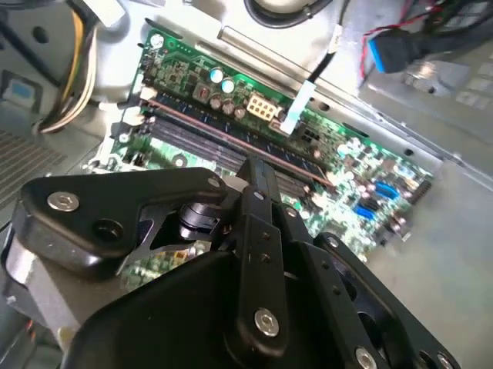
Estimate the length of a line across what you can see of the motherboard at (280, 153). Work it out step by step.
Real size ≈ 23.5 cm
Opposite edges: (137, 103), (416, 202)
Size in pixels = √((416 − 137)² + (202 − 103)²) = 296 px
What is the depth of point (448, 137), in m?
0.133
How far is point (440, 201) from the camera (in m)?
0.239
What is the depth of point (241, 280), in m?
0.070
